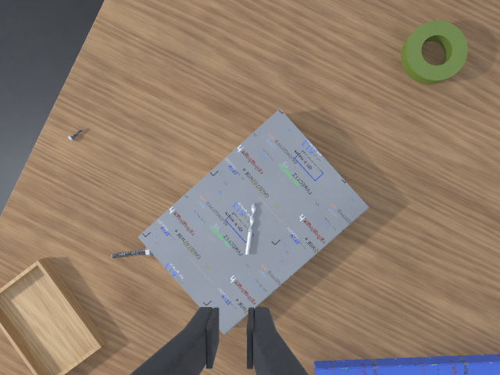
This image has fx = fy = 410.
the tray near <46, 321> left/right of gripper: Left
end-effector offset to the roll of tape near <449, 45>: 21 centimetres right / 20 centimetres up / 30 centimetres forward
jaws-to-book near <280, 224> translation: 3 centimetres right / 1 centimetre up / 29 centimetres forward
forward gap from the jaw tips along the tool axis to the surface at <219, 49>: 32 centimetres
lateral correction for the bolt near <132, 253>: Left
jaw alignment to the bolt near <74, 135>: 20 centimetres left / 10 centimetres up
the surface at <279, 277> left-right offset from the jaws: 3 centimetres right
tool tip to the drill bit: 29 centimetres
